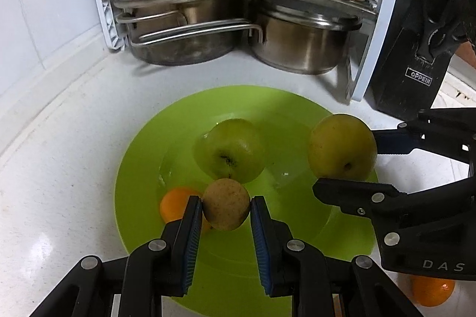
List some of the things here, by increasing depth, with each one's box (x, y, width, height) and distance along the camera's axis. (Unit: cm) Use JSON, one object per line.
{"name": "green apple", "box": [308, 114, 69, 67], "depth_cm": 12.3}
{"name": "orange fruit", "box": [159, 187, 52, 46], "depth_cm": 14.4}
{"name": "green apple", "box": [194, 119, 71, 64], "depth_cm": 15.9}

